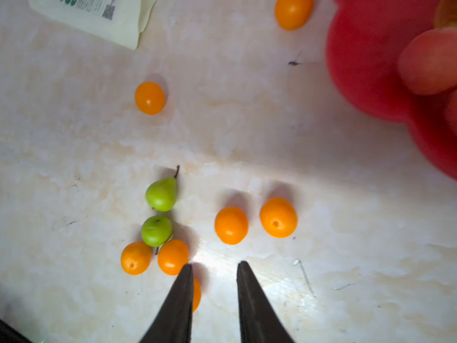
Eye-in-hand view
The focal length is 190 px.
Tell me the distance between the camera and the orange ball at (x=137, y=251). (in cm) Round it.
21 cm

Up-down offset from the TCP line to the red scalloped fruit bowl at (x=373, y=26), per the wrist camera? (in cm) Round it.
up by 11 cm

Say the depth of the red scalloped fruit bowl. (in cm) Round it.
16 cm

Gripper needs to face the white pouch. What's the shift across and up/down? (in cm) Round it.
left by 12 cm / up by 13 cm

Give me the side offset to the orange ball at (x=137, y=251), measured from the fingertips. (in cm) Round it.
left by 8 cm

